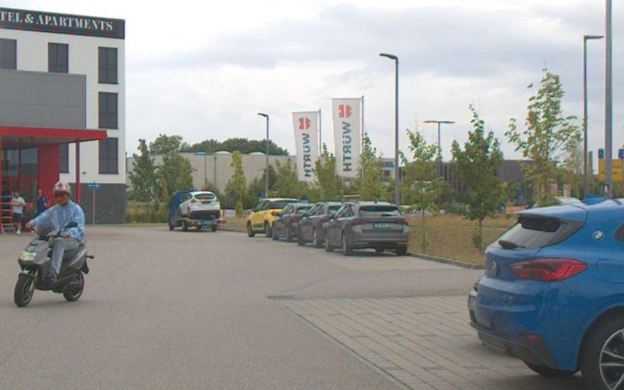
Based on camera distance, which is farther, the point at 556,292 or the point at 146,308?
the point at 146,308

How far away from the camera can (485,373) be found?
10707 mm

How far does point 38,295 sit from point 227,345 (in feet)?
17.2

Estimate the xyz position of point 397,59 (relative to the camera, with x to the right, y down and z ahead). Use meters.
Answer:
(2.71, -4.14, 38.35)

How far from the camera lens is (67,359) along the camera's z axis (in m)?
10.8

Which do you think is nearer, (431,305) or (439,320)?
(439,320)

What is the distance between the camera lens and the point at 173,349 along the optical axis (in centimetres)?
1175

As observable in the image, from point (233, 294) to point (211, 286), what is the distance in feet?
5.50

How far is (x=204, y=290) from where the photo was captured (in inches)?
774

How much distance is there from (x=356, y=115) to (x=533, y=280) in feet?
172

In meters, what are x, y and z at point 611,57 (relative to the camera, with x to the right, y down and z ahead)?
(4.92, -2.18, 20.28)

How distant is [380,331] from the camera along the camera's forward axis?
549 inches

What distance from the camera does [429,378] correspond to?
10.4 metres

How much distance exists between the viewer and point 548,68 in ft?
121

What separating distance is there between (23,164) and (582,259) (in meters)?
47.4

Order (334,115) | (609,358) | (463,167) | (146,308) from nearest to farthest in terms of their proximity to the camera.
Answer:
(609,358) → (146,308) → (463,167) → (334,115)

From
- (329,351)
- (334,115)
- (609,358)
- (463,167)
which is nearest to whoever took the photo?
(609,358)

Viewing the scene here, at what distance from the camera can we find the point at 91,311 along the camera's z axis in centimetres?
1563

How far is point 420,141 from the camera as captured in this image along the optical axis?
50.2 meters

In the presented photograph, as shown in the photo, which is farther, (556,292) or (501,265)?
(501,265)

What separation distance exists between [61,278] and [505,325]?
8.64 metres

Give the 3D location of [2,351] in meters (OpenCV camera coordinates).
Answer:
(-3.00, 1.46, 11.17)

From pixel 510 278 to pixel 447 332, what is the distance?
412 centimetres
